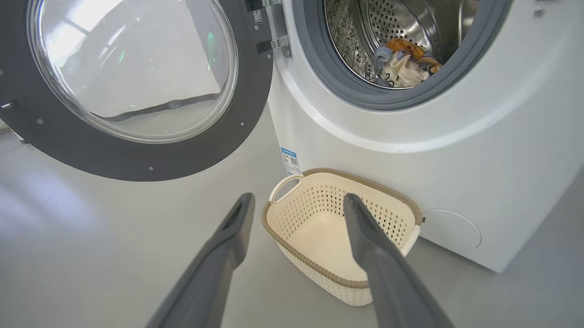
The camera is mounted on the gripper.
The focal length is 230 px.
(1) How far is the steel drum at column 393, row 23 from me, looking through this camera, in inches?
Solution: 22.6 inches
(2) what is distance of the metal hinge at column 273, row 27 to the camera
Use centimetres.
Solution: 42.1 centimetres
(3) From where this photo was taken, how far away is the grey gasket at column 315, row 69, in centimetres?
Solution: 44.4 centimetres
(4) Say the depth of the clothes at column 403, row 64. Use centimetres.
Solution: 40.6 centimetres
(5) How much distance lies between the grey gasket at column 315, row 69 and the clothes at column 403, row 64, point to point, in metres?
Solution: 0.164 metres
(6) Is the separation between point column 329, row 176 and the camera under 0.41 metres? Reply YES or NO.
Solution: NO
